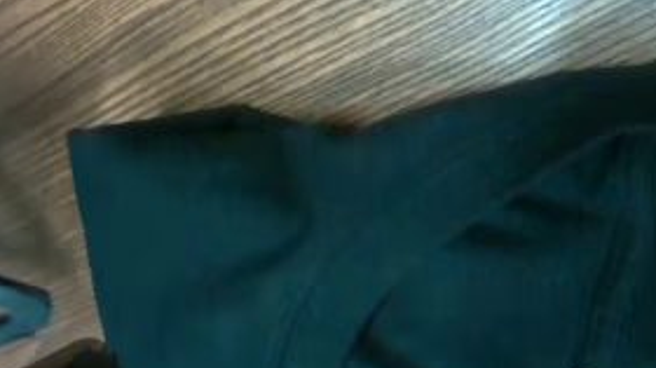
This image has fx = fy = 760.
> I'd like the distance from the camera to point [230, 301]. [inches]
11.1 in
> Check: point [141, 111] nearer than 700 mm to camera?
yep
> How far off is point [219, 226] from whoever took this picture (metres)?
0.277 m
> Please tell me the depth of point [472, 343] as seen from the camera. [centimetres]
24.0 cm
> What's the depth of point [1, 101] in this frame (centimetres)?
33.3 cm
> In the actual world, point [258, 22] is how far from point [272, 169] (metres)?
0.050 m
